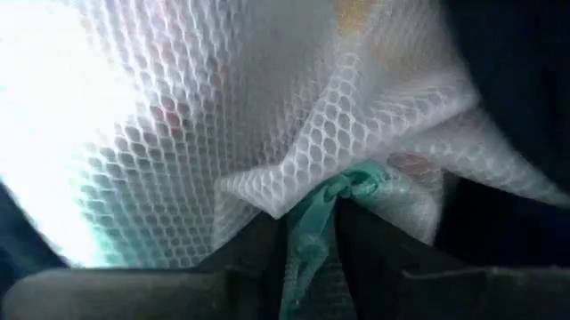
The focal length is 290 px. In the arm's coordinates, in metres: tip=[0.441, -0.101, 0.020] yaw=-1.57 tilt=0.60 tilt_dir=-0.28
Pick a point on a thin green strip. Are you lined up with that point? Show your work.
Thin green strip: pixel (311, 236)
Where the gripper would land if lowered vertically: (313, 212)
Offset right in the image ≈ -0.005 m
Offset up in the image ≈ -0.009 m
Image right, in the arm's axes = (cos(yaw), sin(yaw)) = (cos(-1.57), sin(-1.57)) = (0.001, -1.000)
Image up, in the arm's axes = (-sin(yaw), cos(yaw)) = (1.000, 0.001)
Move = offset right * image right + offset up * image up = -0.005 * (0.001, -1.000) + (-0.009) * (1.000, 0.001) = (-0.009, 0.005) m
New position = tip + move = (0.441, -0.101) + (-0.009, 0.005) = (0.432, -0.096) m
Length of the move = sqrt((-0.009)^2 + 0.005^2) = 0.010 m
Lined up (within 0.02 m)? 0.010 < 0.02, so yes
